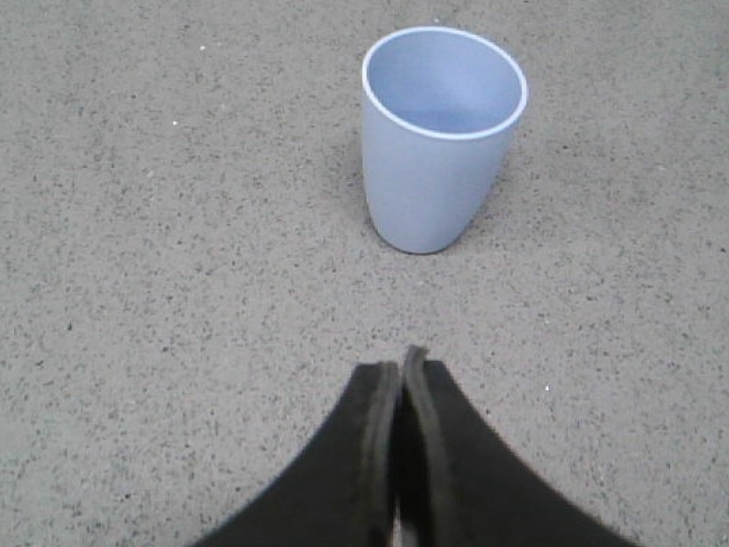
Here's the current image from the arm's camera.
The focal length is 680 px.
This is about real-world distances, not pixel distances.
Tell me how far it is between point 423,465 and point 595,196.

Approx. 14.4 inches.

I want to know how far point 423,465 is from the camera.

Approx. 3.5 inches.

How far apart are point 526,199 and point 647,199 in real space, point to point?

Approx. 3.0 inches.

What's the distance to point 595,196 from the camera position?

Approx. 16.6 inches.

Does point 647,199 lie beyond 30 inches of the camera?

No.

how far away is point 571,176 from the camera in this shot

Approx. 16.9 inches.

